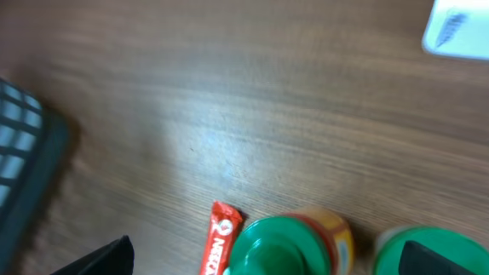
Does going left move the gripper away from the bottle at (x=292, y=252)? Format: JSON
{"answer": true}
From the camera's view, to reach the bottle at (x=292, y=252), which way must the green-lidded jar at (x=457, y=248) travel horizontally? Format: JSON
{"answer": "left"}
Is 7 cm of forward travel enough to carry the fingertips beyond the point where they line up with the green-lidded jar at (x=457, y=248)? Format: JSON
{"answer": true}
